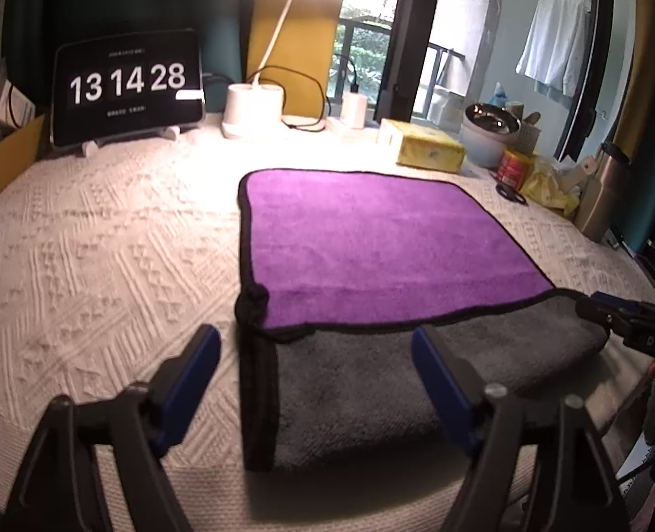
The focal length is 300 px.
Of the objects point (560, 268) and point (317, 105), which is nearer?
point (560, 268)

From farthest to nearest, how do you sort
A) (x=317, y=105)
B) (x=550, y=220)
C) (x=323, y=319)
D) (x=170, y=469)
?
(x=317, y=105) > (x=550, y=220) > (x=323, y=319) > (x=170, y=469)

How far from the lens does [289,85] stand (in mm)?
434

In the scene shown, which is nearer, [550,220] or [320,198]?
[320,198]

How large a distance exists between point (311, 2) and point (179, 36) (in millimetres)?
221

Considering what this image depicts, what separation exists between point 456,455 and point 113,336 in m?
0.202

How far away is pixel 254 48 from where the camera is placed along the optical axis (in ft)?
1.254

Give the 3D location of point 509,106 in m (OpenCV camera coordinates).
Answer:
(0.392, -0.331, 0.476)

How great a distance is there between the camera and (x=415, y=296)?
0.207 metres

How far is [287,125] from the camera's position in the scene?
18.71 inches

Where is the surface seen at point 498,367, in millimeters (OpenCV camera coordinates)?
(103, 61, 150)

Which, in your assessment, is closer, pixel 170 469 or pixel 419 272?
pixel 170 469

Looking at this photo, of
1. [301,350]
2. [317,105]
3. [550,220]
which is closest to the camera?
[301,350]

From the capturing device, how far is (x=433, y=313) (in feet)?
0.641

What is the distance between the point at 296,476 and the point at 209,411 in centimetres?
5.2

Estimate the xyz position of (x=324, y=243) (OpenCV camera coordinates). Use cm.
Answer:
(-0.3, -1.8, 23.5)

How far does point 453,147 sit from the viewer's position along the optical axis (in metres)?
0.411

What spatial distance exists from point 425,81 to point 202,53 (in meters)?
2.287

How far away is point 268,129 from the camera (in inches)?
16.59

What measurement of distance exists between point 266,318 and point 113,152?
34.9cm

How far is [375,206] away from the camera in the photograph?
0.975 ft

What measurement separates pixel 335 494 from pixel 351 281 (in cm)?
13.9

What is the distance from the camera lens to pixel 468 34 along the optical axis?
1667 mm
